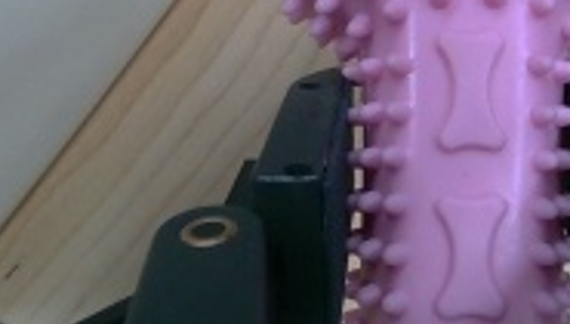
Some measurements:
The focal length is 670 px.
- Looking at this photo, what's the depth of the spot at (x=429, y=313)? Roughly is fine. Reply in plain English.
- Relative to the camera, the spot at (x=429, y=313) sits at a depth of 0.08 m.
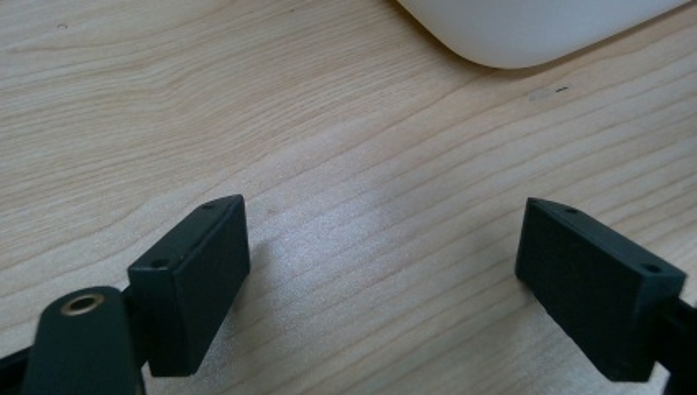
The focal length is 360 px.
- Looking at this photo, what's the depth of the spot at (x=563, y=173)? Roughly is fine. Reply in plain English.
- Relative to the camera, the spot at (x=563, y=173) sits at a depth of 0.12 m.
